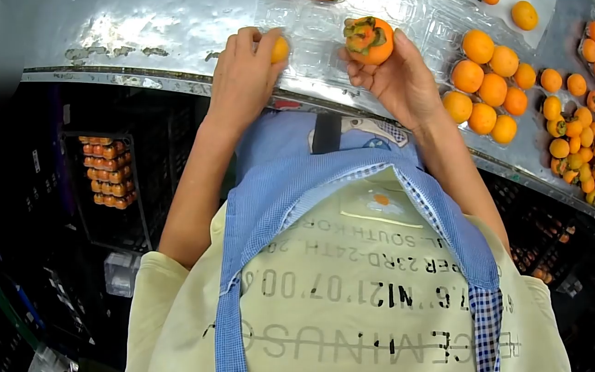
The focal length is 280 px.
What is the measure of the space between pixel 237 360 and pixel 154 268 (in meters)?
0.16

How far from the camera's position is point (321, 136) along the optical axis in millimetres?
320

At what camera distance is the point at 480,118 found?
1.194 ft

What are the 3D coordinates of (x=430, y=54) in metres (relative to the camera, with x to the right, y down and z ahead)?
(0.192, -0.200, 0.358)

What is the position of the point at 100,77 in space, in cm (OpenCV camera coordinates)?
(-32.9, -18.2, 36.0)

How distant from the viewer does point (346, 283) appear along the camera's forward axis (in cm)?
15.2

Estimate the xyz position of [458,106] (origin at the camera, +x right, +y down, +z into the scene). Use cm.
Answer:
(23.1, -12.1, 35.5)

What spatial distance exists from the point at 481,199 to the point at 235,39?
356 millimetres

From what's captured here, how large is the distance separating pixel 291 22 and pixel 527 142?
0.48 meters

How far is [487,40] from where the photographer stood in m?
0.31

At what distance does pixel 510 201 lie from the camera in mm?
963

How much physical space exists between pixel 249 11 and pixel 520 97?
0.44 metres

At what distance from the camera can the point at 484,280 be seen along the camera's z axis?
0.504ft

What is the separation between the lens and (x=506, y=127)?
0.36 m

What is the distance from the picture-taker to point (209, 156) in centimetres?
30.7

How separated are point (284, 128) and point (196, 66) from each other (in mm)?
181

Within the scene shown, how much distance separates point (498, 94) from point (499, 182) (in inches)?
36.72

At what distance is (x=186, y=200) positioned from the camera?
317 millimetres
